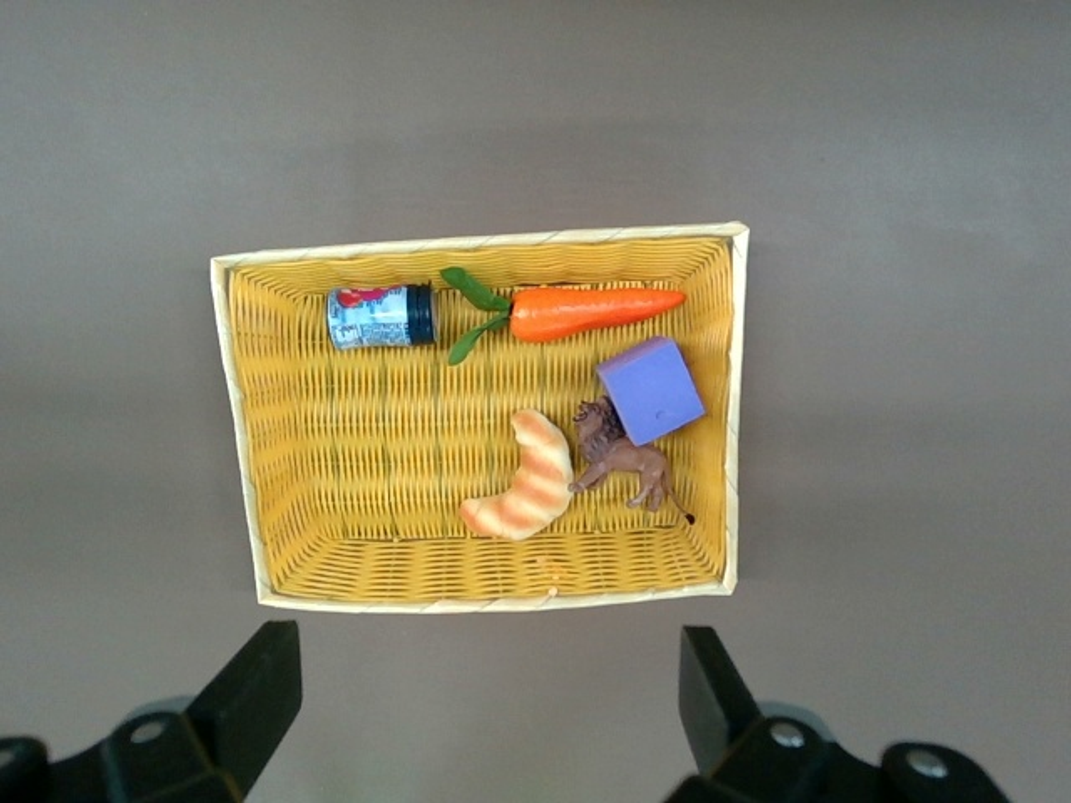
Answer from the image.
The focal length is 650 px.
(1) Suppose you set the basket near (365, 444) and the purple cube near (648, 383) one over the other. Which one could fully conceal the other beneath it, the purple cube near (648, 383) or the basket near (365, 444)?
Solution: the basket
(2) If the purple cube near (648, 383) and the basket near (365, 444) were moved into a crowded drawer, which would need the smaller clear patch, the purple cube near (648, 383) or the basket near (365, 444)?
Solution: the purple cube
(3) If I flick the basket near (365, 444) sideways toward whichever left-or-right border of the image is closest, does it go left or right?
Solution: left
